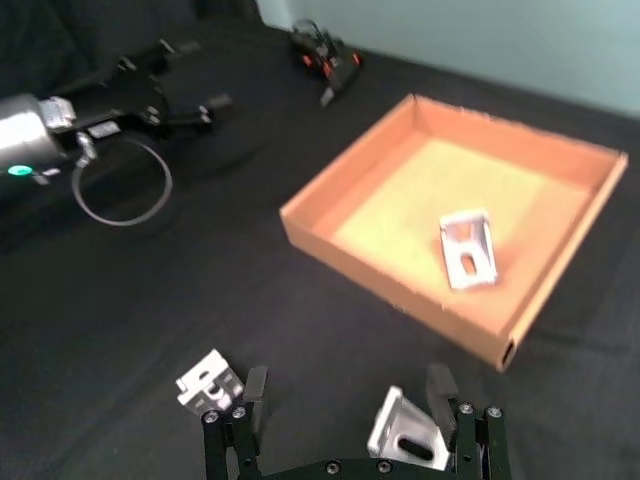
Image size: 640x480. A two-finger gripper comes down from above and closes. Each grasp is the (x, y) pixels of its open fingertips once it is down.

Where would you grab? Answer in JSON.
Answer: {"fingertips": [[413, 248], [514, 245]]}

